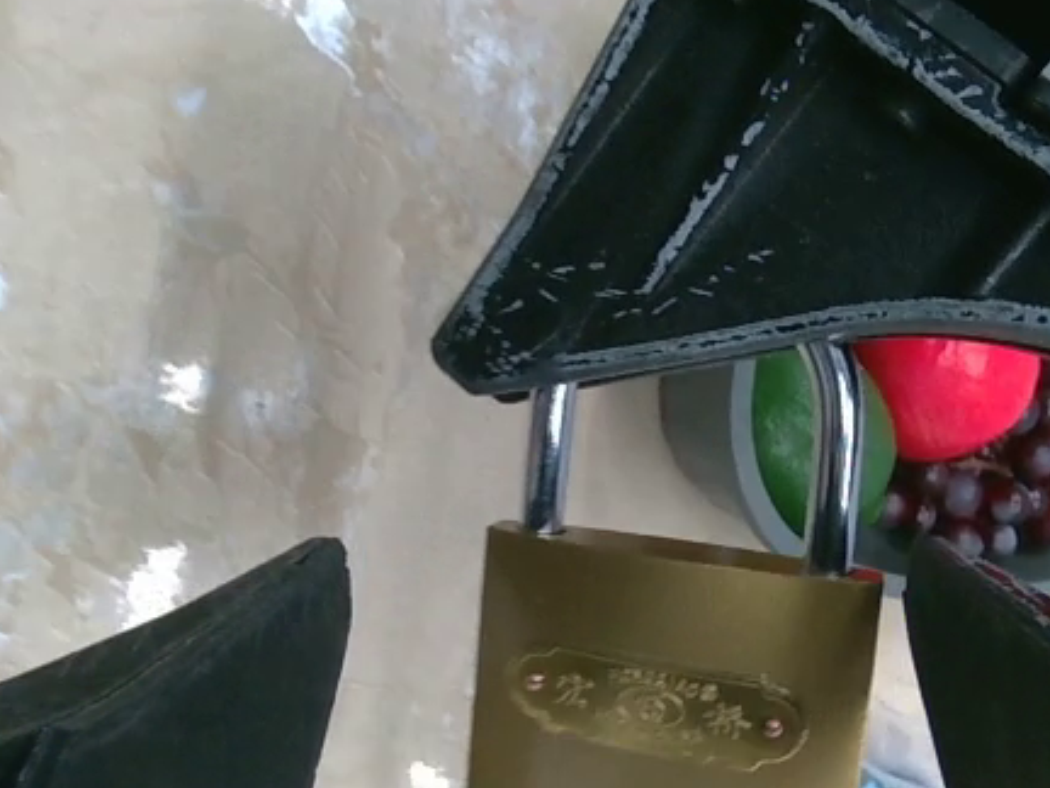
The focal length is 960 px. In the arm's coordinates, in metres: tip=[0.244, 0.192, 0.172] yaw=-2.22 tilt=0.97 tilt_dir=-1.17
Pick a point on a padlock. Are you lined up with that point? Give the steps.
Padlock: pixel (672, 689)
Where the gripper would land if lowered vertically: (600, 551)
Offset right in the image ≈ 0.007 m
Offset up in the image ≈ -0.021 m
Image right, in the arm's axes = (cos(yaw), sin(yaw)) = (cos(-2.22), sin(-2.22)) = (-0.605, -0.797)
Image up, in the arm's axes = (-sin(yaw), cos(yaw)) = (0.797, -0.605)
Move = offset right * image right + offset up * image up = 0.007 * (-0.605, -0.797) + (-0.021) * (0.797, -0.605) = (-0.021, 0.007) m
Target = tip + move = (0.244, 0.192) + (-0.021, 0.007) = (0.223, 0.199) m
Distance to move = sqrt((-0.021)^2 + 0.007^2) = 0.022 m
Lined up (within 0.02 m)? 0.022 >= 0.02, so no
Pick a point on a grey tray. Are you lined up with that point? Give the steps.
Grey tray: pixel (703, 404)
Where the gripper would land if lowered vertically: (600, 551)
Offset right in the image ≈ 0.117 m
Offset up in the image ≈ 0.018 m
Image right, in the arm's axes = (cos(yaw), sin(yaw)) = (cos(-2.22), sin(-2.22)) = (-0.605, -0.797)
Image up, in the arm's axes = (-sin(yaw), cos(yaw)) = (0.797, -0.605)
Move = offset right * image right + offset up * image up = 0.117 * (-0.605, -0.797) + 0.018 * (0.797, -0.605) = (-0.056, -0.104) m
Target = tip + move = (0.244, 0.192) + (-0.056, -0.104) = (0.188, 0.088) m
Distance to move = sqrt((-0.056)^2 + (-0.104)^2) = 0.118 m
Lined up (within 0.02 m)? 0.118 >= 0.02, so no
